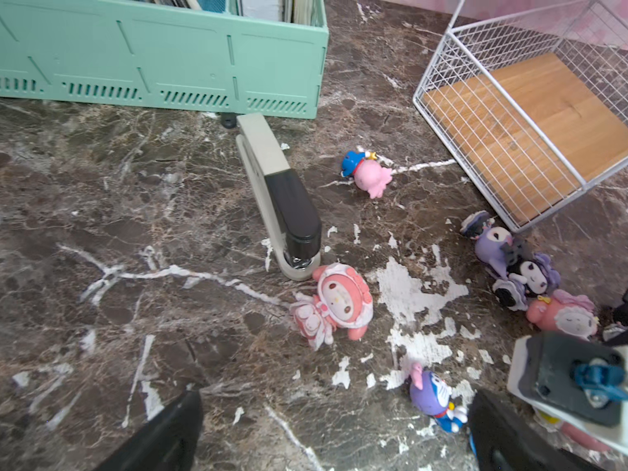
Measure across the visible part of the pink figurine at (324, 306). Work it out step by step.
Actual span ≈ 6.0 cm
Edges: (292, 314), (370, 295)
Span in the image = √((370 − 292)² + (314 − 295)²) = 80 px
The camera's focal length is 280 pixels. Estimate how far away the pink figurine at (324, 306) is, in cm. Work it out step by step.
Depth = focal length × actual span ÷ span in the image = 280 × 6.0 ÷ 80 = 21.0 cm
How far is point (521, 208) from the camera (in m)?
0.31
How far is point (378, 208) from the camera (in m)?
0.29
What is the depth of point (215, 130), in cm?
28.3
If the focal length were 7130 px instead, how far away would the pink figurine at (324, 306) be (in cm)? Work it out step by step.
Depth = focal length × actual span ÷ span in the image = 7130 × 6.0 ÷ 80 = 534.8 cm
